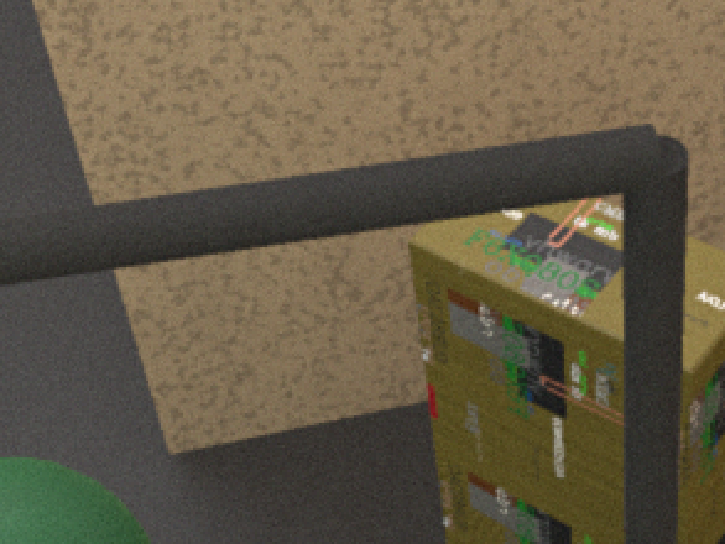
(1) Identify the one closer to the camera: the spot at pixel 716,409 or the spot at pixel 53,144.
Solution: The closer one is the spot at pixel 716,409.
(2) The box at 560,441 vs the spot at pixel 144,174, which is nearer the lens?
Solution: Pretty sure it's the box at 560,441.
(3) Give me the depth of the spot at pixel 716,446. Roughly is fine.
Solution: Roughly 42 centimetres from the viewpoint.
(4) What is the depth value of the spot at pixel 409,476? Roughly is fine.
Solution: I'd estimate 60 centimetres.
